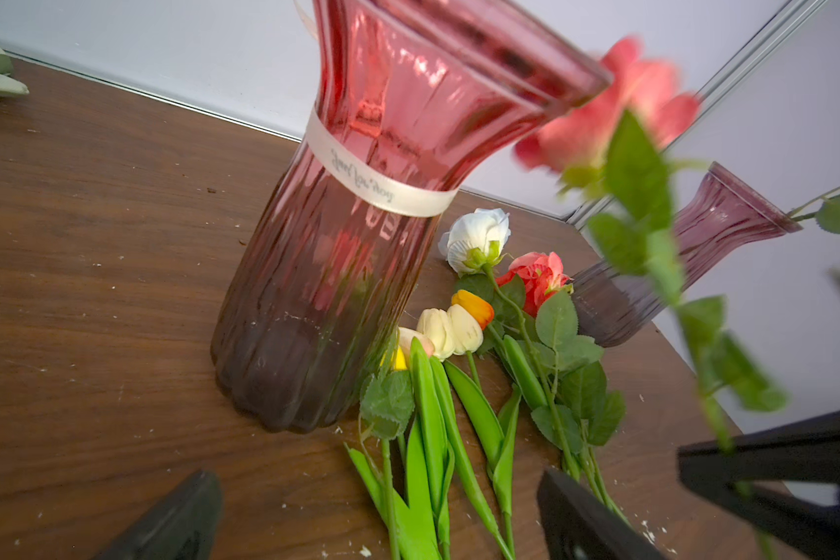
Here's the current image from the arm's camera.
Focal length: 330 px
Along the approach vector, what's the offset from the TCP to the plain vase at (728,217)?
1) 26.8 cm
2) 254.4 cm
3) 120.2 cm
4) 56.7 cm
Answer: 1) 26.8 cm
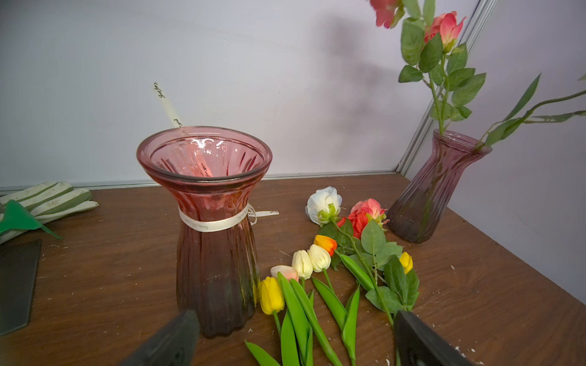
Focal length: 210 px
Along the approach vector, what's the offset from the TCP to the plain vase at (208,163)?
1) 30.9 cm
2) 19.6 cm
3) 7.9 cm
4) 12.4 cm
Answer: 4) 12.4 cm
